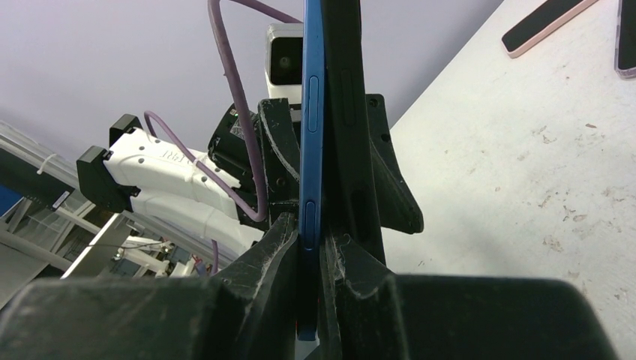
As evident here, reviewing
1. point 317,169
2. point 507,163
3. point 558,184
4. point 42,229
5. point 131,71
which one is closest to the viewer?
point 317,169

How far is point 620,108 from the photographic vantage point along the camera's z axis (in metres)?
0.324

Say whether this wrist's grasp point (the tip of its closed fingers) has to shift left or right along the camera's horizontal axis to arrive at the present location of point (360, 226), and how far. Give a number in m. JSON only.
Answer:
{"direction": "right", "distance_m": 0.020}

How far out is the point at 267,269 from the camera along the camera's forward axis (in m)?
0.082

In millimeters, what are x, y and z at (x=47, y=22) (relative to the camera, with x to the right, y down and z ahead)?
(-515, -302, 618)

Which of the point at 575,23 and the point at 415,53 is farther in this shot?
the point at 415,53

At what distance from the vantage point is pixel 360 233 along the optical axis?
0.409ft

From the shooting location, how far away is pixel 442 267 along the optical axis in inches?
15.28

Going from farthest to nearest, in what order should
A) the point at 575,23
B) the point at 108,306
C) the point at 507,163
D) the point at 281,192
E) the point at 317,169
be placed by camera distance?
the point at 575,23 > the point at 507,163 > the point at 281,192 > the point at 317,169 > the point at 108,306

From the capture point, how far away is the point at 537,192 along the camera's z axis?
1.126ft

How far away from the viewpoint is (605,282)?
9.86 inches

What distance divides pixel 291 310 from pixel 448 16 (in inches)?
29.84

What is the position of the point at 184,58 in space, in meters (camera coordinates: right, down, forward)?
(-0.269, -0.250, 0.667)

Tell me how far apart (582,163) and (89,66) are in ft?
2.719

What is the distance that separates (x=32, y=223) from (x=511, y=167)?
10.158ft

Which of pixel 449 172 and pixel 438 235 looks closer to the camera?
pixel 438 235

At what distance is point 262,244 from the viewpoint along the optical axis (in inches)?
3.97

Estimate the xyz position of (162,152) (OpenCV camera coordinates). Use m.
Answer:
(-0.192, -0.034, 0.406)

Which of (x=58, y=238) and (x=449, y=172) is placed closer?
(x=449, y=172)

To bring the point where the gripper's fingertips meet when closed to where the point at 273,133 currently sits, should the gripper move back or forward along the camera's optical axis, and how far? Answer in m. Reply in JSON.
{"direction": "forward", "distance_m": 0.075}

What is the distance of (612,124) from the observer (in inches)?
12.62

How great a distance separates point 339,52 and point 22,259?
10.184 ft

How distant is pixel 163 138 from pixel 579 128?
0.731 m

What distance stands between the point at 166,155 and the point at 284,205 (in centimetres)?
24.0

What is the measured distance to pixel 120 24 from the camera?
0.630 m

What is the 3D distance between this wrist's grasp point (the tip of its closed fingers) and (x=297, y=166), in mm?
67

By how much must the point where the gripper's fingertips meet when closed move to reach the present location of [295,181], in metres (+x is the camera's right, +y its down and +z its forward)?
(-0.012, -0.016, 0.089)
